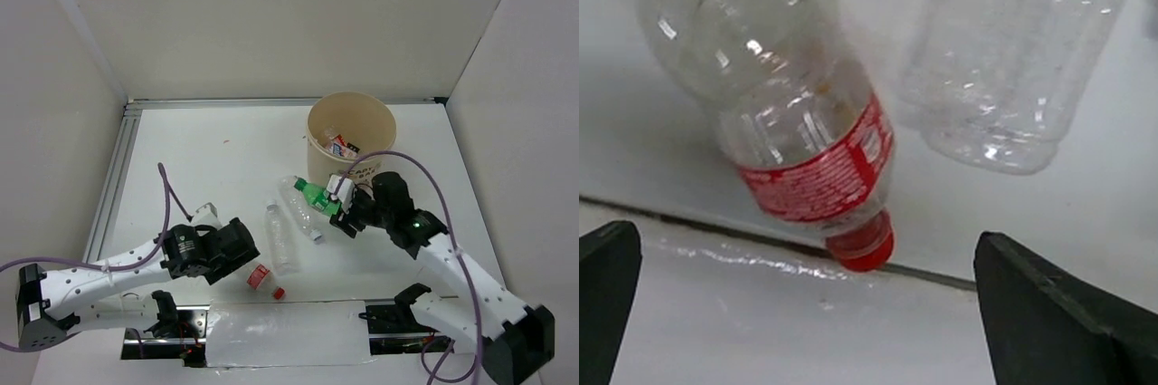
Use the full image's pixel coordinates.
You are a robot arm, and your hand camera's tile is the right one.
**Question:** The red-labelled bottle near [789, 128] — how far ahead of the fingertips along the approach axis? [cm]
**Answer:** 7 centimeters from the fingertips.

